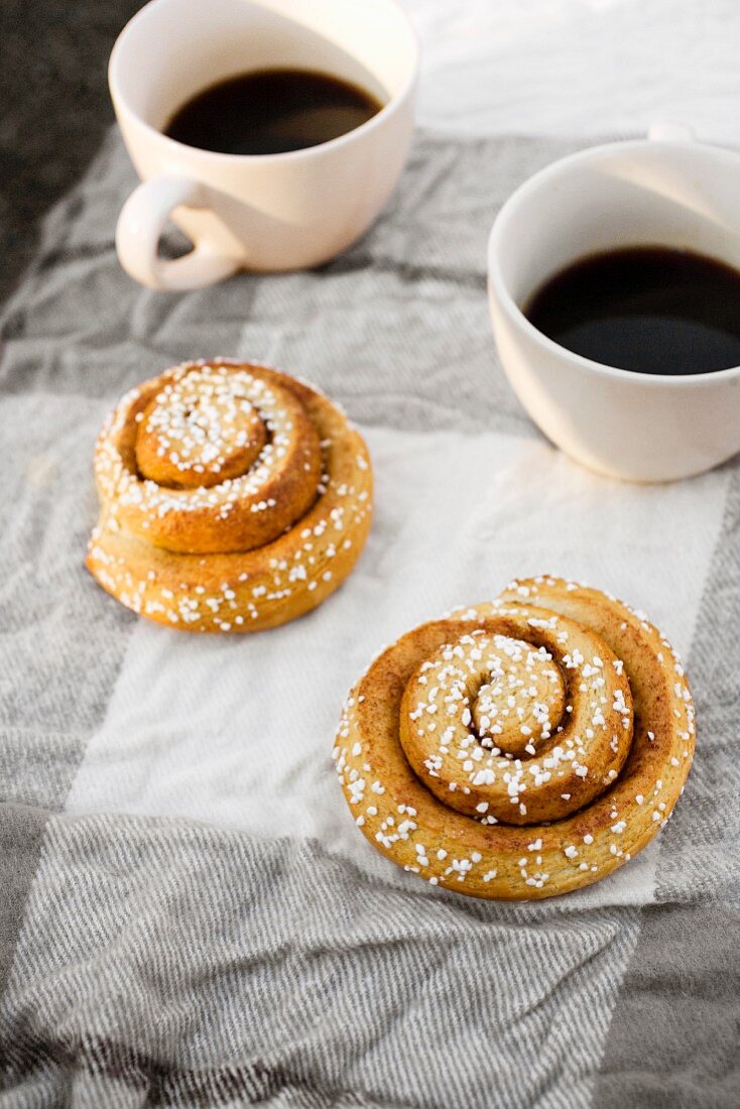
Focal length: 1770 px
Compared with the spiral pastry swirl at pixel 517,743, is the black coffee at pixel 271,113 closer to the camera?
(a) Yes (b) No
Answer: b
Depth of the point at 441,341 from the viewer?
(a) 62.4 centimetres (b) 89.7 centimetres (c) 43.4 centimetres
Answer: a
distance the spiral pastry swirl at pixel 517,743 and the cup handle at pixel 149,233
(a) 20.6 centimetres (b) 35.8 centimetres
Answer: a
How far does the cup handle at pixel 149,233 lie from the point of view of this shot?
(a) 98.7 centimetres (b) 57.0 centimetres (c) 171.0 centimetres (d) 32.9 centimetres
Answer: b
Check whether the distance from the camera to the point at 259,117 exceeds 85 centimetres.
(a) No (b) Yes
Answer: a
